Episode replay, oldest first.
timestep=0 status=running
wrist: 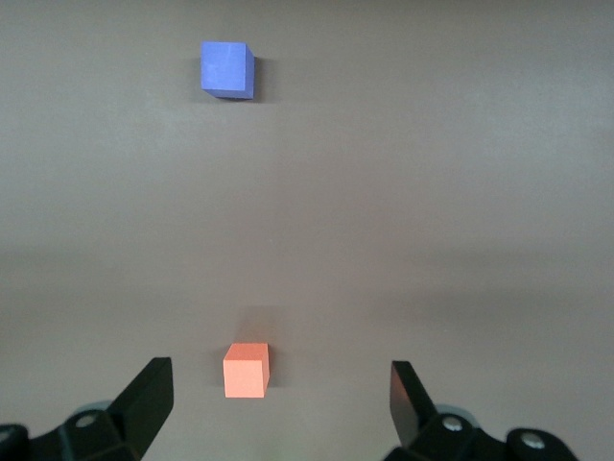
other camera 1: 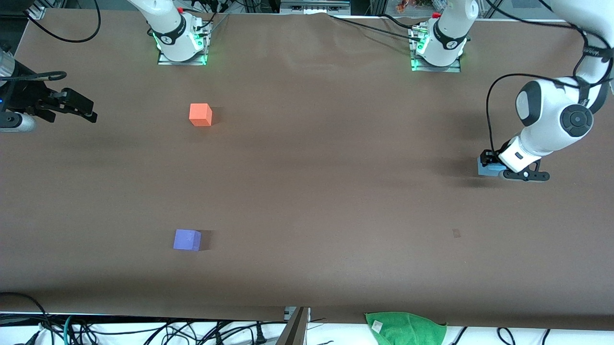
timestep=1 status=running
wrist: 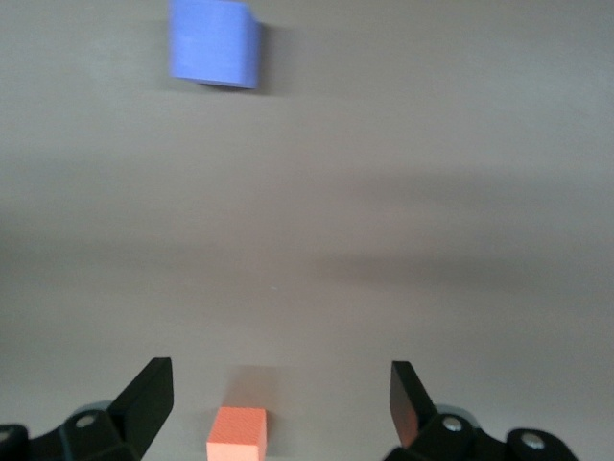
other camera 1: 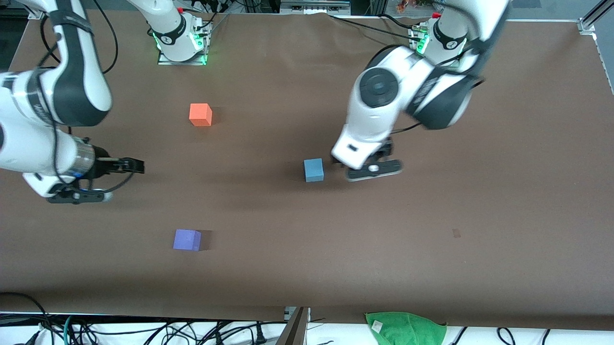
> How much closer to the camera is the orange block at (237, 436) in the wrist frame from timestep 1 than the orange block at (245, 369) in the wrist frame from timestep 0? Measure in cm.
12.7 cm
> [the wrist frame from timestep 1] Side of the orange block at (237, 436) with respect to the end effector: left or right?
left
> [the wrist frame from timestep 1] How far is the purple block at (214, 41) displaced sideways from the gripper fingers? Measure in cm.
left: 6.6 cm
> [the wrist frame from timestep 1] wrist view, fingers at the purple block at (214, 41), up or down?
up
